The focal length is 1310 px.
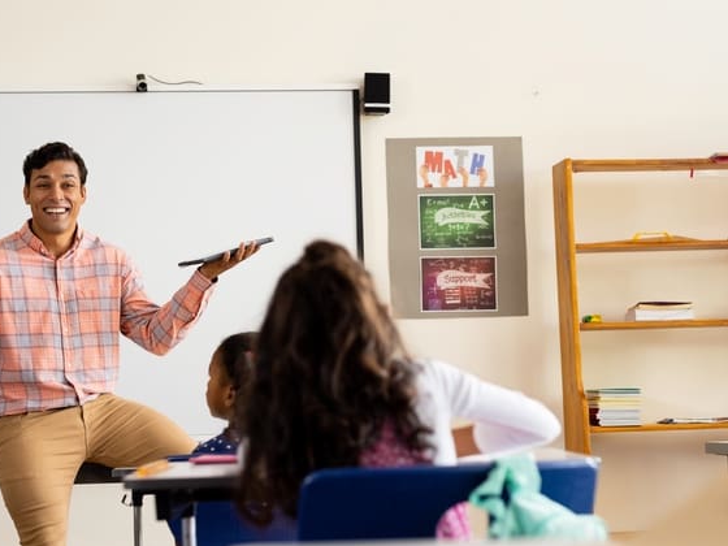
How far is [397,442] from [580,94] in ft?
10.6

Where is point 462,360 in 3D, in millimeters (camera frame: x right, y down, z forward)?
(357, 319, 4746)

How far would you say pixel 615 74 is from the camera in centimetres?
489

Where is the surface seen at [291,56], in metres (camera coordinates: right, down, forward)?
(-0.26, -0.78, 4.78)

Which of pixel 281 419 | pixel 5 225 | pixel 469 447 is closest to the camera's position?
pixel 281 419

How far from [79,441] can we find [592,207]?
2168 millimetres

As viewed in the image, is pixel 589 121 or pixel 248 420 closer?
pixel 248 420

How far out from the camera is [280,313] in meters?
1.85

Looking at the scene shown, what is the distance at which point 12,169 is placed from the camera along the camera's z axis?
4590 millimetres

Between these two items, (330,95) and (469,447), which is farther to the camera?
(330,95)

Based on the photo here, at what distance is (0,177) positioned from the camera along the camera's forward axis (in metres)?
4.58

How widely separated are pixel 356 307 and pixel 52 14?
10.6 feet

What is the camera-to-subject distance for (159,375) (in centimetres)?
461

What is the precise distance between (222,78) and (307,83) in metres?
0.30

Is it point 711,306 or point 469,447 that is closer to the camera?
point 469,447

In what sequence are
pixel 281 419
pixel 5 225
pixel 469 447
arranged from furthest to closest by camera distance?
pixel 5 225, pixel 469 447, pixel 281 419

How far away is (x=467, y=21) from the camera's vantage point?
4869 millimetres

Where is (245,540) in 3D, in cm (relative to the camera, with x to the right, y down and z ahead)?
(-25, 55, 267)

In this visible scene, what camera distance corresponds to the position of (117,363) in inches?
151

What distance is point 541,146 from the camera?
4832 mm

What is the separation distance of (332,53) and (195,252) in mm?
878

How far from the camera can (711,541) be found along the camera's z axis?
916mm

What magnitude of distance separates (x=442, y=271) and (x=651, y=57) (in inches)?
44.2
